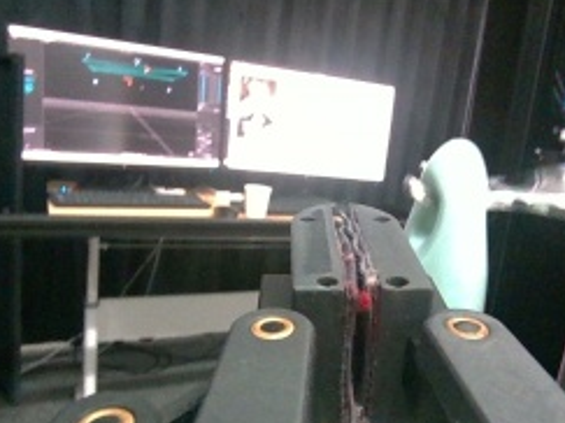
Seen from the camera, the surface at (384, 24) lies at a depth of 2.25 metres.
The depth of the table stand monitors at (196, 110) is 1.59 metres.
Of the pair the surface at (259, 40) and the surface at (105, 126), the one farther out is the surface at (259, 40).
